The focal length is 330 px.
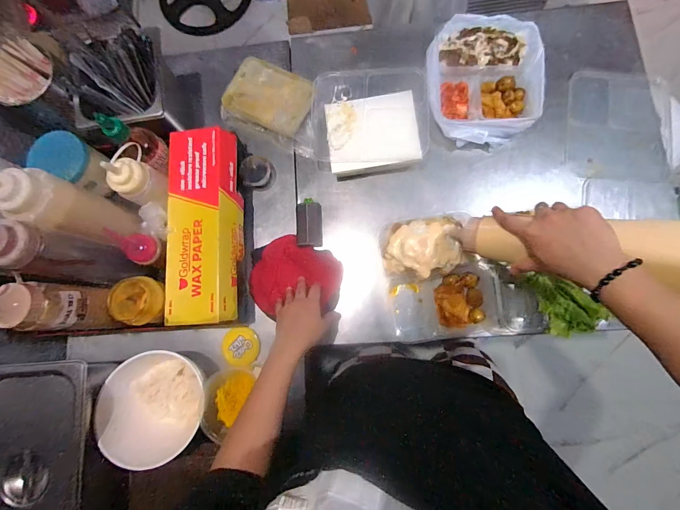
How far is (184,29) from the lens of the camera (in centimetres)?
178.0

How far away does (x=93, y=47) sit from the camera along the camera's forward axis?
55.8 centimetres

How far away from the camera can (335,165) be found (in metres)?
0.606

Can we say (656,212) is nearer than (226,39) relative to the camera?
Yes

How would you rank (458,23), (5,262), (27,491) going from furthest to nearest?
(458,23)
(27,491)
(5,262)

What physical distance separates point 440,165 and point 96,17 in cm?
186.3

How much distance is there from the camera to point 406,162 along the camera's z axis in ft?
1.963

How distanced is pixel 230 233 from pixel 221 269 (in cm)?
6.6

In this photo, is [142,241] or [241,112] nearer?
[142,241]

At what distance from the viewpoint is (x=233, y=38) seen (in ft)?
5.730

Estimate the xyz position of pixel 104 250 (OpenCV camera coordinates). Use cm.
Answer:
(-37.8, -0.7, 52.1)

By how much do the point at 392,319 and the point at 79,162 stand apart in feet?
2.030

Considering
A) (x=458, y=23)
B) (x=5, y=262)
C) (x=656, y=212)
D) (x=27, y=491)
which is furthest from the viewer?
(x=458, y=23)

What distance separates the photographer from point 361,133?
0.610 meters

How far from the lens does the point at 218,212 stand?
0.543 m

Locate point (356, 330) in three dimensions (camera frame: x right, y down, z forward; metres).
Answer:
(0.030, 0.139, 0.595)

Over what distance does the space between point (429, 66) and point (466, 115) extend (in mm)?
124

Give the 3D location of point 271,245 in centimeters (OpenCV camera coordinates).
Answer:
(-13.4, -1.8, 63.2)

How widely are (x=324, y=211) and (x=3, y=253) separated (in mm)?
452

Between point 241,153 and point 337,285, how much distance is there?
13.34 inches

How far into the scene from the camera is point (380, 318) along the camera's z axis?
59.5 cm

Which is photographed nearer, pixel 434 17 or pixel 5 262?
pixel 5 262

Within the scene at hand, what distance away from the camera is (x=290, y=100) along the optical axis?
0.642 m
